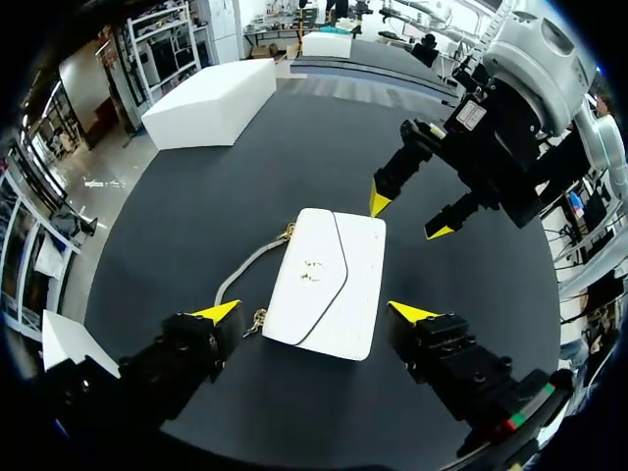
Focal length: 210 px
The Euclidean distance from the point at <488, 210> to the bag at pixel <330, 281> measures 46 cm.
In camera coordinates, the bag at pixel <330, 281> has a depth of 25 cm.
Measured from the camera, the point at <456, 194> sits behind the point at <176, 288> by 11 cm.
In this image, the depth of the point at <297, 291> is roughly 25 cm.
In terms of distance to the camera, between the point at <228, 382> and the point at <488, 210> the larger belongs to the point at <488, 210>.
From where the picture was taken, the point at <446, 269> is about 32 cm away.
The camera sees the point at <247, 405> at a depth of 22 cm.
